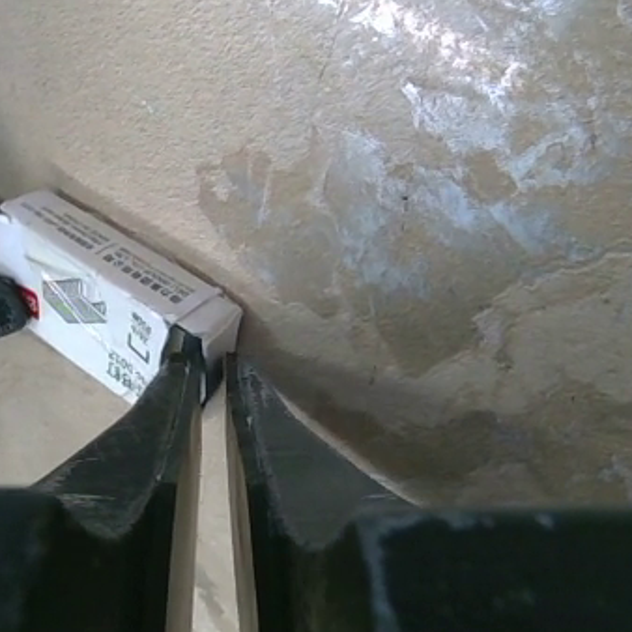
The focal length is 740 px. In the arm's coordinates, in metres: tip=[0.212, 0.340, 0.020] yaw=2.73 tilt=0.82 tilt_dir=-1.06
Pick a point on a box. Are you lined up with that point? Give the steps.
Box: at (98, 296)
Spot straight below the gripper: (216, 367)
Gap right in the image: about -0.025 m
Gap up in the image: about 0.011 m
Image right, in the arm's axes = (cos(yaw), sin(yaw)) = (cos(2.73), sin(2.73)) = (-0.916, 0.400)
Image up, in the arm's axes = (-sin(yaw), cos(yaw)) = (-0.400, -0.916)
Move = gap right * image right + gap up * image up = -0.025 * (-0.916, 0.400) + 0.011 * (-0.400, -0.916) = (0.019, -0.020) m
Goal = tip + move = (0.212, 0.340) + (0.019, -0.020) = (0.231, 0.320) m
Distance to move = sqrt(0.019^2 + (-0.020)^2) = 0.028 m
Lined up (within 0.02 m)? 0.028 >= 0.02, so no
